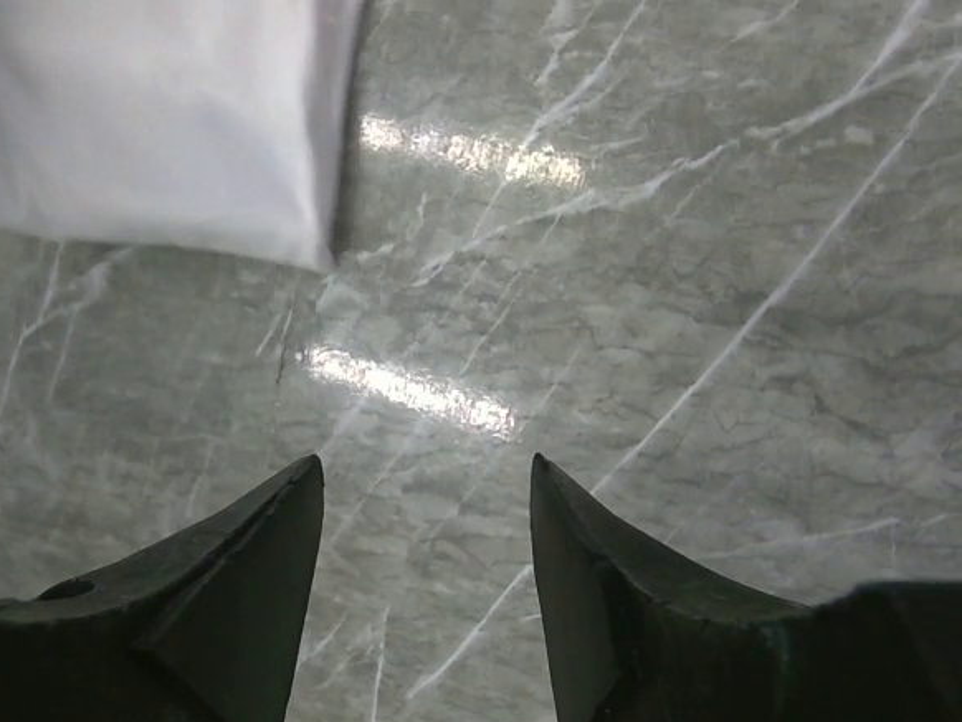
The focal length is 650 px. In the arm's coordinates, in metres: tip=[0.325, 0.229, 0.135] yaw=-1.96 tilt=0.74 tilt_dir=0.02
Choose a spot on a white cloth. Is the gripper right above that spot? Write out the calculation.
White cloth: at (156, 123)
Going straight down, the gripper lands at: (541, 380)
Offset right in the picture ~ -0.151 m
Offset up in the picture ~ 0.102 m
Picture right, in the arm's axes = (cos(yaw), sin(yaw)) = (cos(-1.96), sin(-1.96)) = (-0.379, -0.925)
Picture up, in the arm's axes = (-sin(yaw), cos(yaw)) = (0.925, -0.379)
Move = offset right * picture right + offset up * picture up = -0.151 * (-0.379, -0.925) + 0.102 * (0.925, -0.379) = (0.152, 0.101) m
Goal = tip + move = (0.325, 0.229) + (0.152, 0.101) = (0.477, 0.330) m
Length of the move = sqrt(0.152**2 + 0.101**2) = 0.182 m
Lined up (within 0.02 m)? 0.182 >= 0.02, so no
